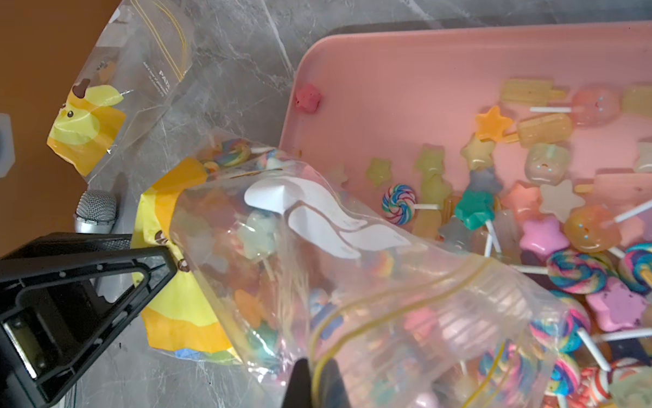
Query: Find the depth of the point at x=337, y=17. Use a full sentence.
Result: Seen from the camera, the point at x=337, y=17 lies at a depth of 32.0 centimetres.
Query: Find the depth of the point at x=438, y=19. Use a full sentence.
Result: Seen from the camera, the point at x=438, y=19 lies at a depth of 26.8 centimetres.
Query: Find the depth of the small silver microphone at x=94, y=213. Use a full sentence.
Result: Seen from the camera, the small silver microphone at x=94, y=213 lies at a depth of 46.9 centimetres.
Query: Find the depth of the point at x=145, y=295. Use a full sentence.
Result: Seen from the camera, the point at x=145, y=295 lies at a depth of 19.1 centimetres.
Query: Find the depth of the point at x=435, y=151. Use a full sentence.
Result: Seen from the camera, the point at x=435, y=151 lies at a depth of 25.7 centimetres.
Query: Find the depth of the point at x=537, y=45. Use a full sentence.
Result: Seen from the camera, the point at x=537, y=45 lies at a depth of 22.6 centimetres.
